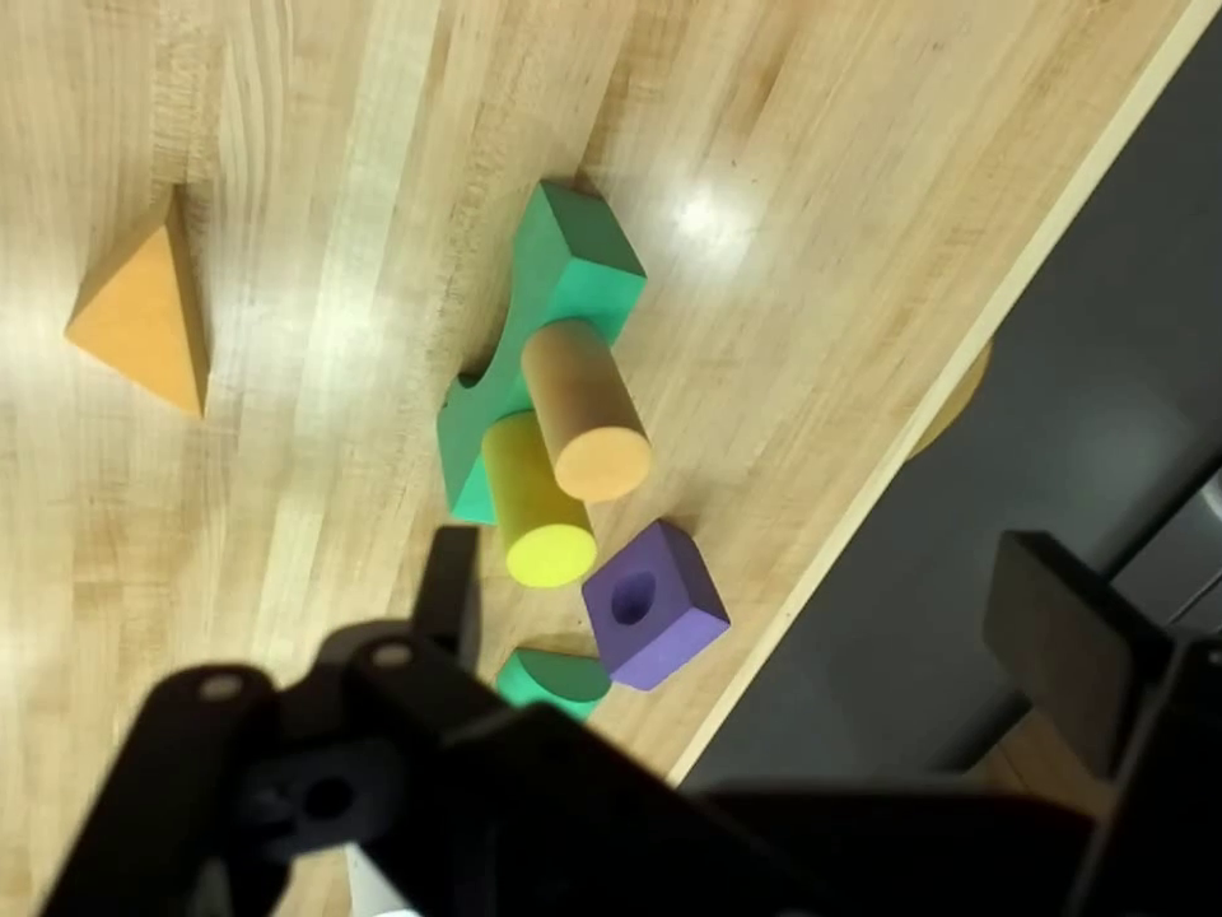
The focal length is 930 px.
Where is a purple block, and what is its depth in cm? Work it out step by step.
Location: (672, 610)
Edge pixels: (597, 651), (704, 564)
Apparent size = sqrt((704 - 597)^2 + (651 - 564)^2) = 138 px
True size: about 8.8 cm
Depth = focal length * true size / apparent size = 930 * 8.8 / 138 = 59.3 cm
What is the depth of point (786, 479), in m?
0.598
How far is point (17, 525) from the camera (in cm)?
49.8
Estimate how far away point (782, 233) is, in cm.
48.7
